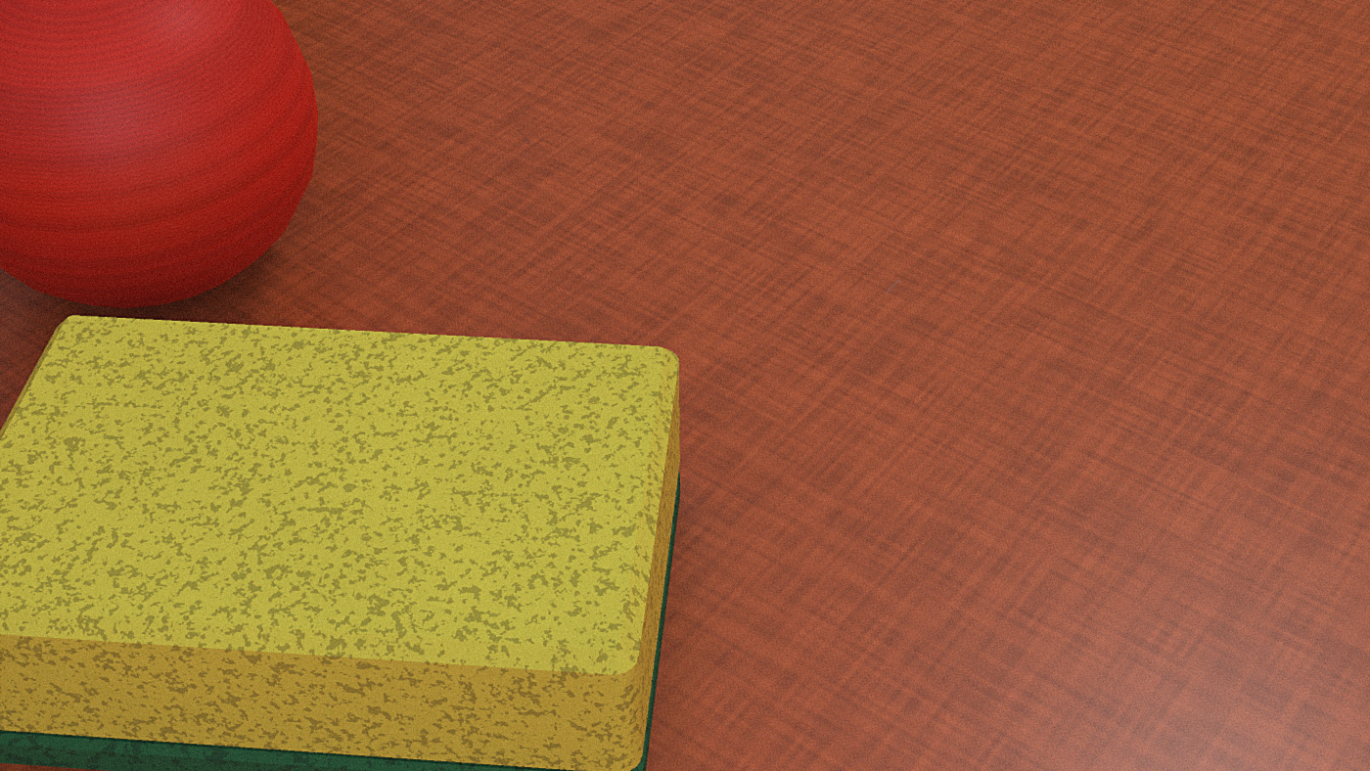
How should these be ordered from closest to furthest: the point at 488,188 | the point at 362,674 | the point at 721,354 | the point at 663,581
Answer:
the point at 362,674
the point at 663,581
the point at 721,354
the point at 488,188

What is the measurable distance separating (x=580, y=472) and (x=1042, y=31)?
6.94 inches

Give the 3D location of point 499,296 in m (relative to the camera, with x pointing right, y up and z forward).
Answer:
(-0.031, 0.015, 0.290)

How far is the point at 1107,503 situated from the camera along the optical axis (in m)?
0.255

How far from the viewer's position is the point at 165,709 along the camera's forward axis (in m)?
0.210

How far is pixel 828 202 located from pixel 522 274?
0.056 meters

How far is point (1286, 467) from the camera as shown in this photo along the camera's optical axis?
26.0cm

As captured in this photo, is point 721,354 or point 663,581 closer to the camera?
point 663,581

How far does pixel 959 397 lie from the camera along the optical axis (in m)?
0.272

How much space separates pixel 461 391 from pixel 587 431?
1.9 centimetres

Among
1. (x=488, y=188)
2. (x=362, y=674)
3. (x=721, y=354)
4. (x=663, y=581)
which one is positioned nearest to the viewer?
(x=362, y=674)

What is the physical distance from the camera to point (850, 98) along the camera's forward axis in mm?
334

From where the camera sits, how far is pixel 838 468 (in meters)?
0.260

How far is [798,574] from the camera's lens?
0.245 m

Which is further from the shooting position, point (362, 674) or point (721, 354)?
point (721, 354)

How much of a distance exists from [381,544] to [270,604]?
0.015m

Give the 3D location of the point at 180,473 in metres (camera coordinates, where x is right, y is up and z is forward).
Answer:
(-0.063, -0.011, 0.220)

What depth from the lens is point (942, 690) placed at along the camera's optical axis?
23.0 centimetres

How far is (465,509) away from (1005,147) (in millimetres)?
149

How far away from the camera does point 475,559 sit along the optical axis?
20.9cm

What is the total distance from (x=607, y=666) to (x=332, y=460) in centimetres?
4.8

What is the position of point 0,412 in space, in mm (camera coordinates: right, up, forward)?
(-105, -4, 270)

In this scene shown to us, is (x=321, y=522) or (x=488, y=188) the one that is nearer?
(x=321, y=522)
